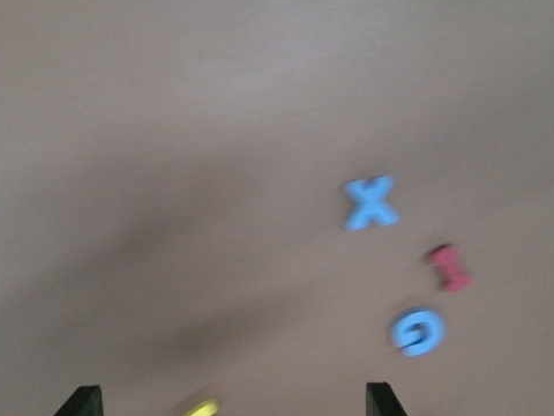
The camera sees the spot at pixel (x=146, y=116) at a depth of 10 inches.
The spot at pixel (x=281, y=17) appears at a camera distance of 10 inches.
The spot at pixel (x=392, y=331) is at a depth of 12 inches.
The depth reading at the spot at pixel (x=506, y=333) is 13 inches.
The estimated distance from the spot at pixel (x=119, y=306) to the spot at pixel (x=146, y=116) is 5 inches.
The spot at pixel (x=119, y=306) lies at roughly 11 inches from the camera.
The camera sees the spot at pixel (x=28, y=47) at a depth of 10 inches.
